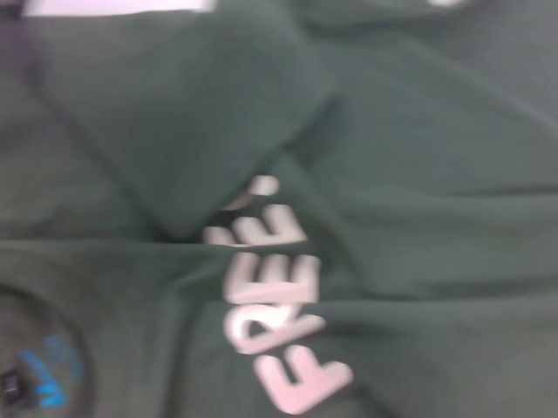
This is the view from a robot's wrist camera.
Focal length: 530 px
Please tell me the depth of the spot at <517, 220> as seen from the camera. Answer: roughly 36.5 centimeters
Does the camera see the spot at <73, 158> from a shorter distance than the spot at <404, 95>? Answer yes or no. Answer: yes
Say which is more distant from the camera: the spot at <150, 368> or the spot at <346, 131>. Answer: the spot at <346, 131>
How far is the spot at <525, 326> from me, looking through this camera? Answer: roughly 33.3 centimeters
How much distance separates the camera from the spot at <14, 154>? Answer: roughly 32.1 centimeters
